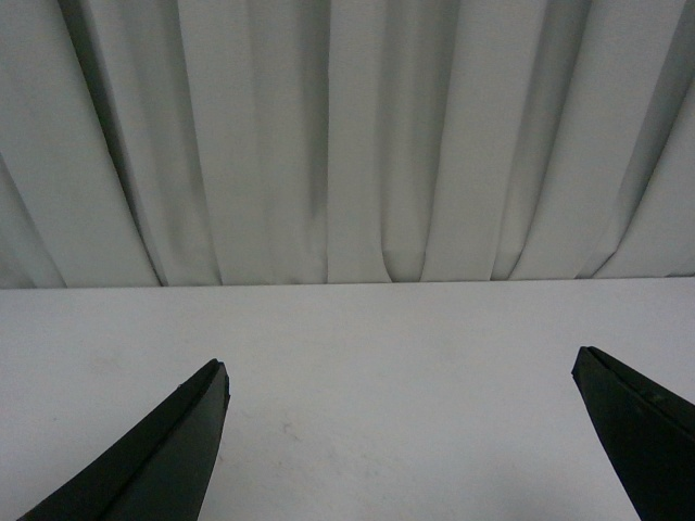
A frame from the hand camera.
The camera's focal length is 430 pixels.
Judge whether the spot at pixel (272,383) lies more than 40 inches away from the camera. Reply YES or NO.
NO.
What's the distance from my viewpoint to the spot at pixel (605,297), in inches? No need to be exact. Reply in plain English.
Looking through the camera, the spot at pixel (605,297) is about 23 inches away.
need distance the spot at pixel (605,297) to the spot at pixel (521,56)
I need it in inches. No need to be exact. Reply in plain English.
Straight-line distance, the spot at pixel (605,297) to the spot at pixel (521,56): 14 inches.
Where along the depth axis is the spot at pixel (521,56), counting from the camera, in inches? No need to be exact. Reply in plain English.
Looking through the camera, the spot at pixel (521,56) is about 16 inches away.
Work out how far the spot at pixel (382,100) is from the camera's viewpoint. I need it in inches. No need to be exact. Reply in plain English.
The scene depth at the spot at pixel (382,100) is 17 inches.
